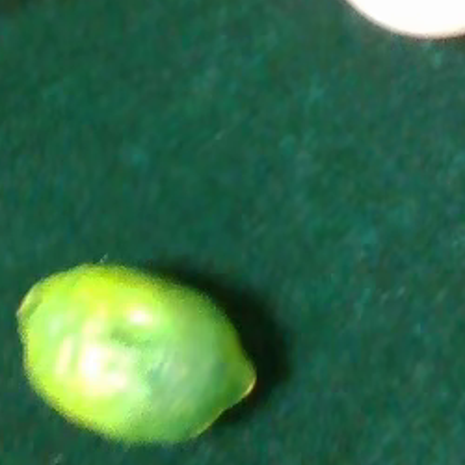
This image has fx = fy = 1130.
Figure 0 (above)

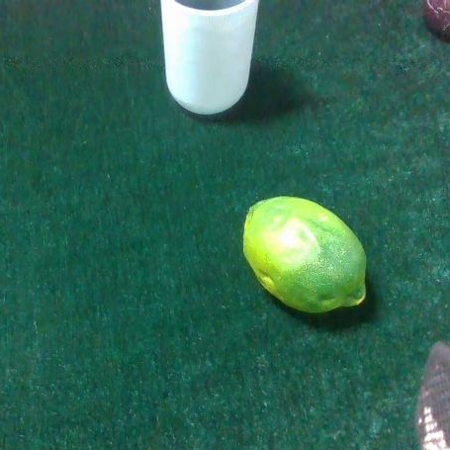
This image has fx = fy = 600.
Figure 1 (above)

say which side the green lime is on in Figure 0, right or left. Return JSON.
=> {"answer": "left"}
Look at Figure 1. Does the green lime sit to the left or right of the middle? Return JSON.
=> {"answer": "right"}
